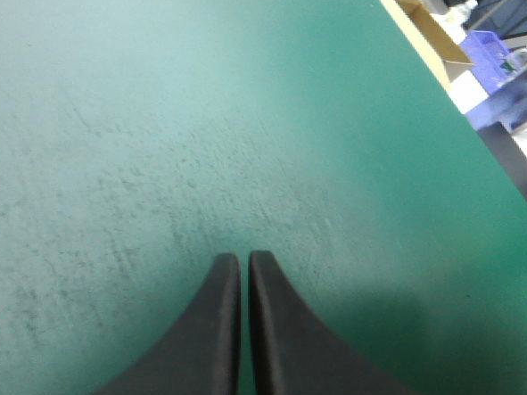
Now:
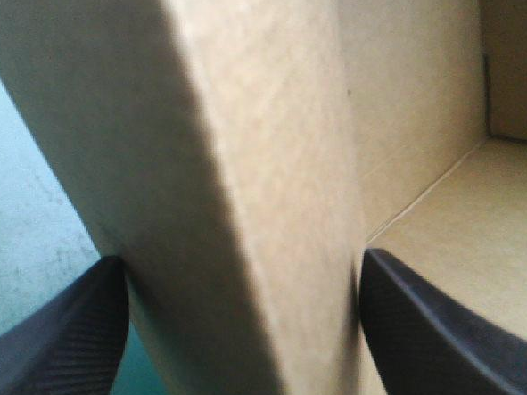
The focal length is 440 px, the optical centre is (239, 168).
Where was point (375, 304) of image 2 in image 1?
on the gripper
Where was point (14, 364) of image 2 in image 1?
on the gripper
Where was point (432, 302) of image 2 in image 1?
on the gripper
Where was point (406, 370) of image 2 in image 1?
on the gripper
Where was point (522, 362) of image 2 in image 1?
on the gripper
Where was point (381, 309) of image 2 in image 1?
on the gripper
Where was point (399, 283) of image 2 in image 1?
on the gripper
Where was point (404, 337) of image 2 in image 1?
on the gripper
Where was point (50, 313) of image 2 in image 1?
on the gripper
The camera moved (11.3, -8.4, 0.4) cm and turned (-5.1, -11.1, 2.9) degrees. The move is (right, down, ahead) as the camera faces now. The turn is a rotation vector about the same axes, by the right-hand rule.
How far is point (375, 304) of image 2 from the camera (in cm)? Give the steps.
In image 1: it moves with the camera, so can't triangulate
Depth ~ 10.7 cm
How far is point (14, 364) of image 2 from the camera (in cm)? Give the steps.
In image 1: it moves with the camera, so can't triangulate
Depth ~ 6.9 cm
